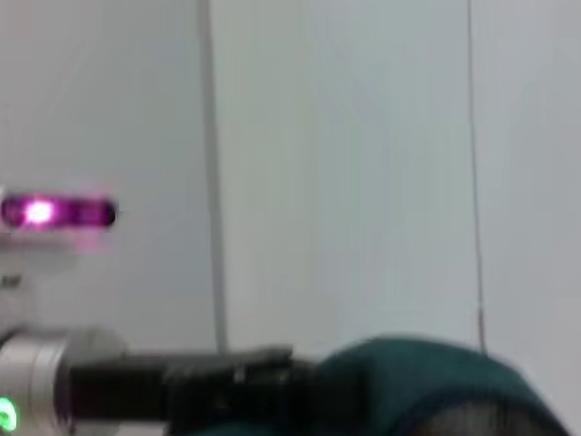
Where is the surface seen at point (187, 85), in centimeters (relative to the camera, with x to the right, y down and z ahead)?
(-17.7, -22.7, 140.2)

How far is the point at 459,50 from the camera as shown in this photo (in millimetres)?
709

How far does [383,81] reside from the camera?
840mm

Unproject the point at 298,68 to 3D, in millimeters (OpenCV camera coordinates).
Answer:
(10, -191, 1039)

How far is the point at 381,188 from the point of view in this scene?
2.839 feet

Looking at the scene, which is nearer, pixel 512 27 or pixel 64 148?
pixel 512 27

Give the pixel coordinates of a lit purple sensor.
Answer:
(37,214)

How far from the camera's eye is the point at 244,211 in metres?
1.29

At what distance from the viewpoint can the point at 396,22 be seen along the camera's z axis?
80.5 cm

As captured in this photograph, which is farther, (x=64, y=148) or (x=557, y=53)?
(x=64, y=148)

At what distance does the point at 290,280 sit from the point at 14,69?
593mm

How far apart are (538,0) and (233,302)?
2.909 ft

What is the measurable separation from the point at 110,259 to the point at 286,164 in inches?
17.73

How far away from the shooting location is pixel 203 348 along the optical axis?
1465 mm

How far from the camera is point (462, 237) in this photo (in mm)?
733

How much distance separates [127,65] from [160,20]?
94mm

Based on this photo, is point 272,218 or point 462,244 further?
point 272,218

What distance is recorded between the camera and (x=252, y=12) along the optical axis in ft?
3.87
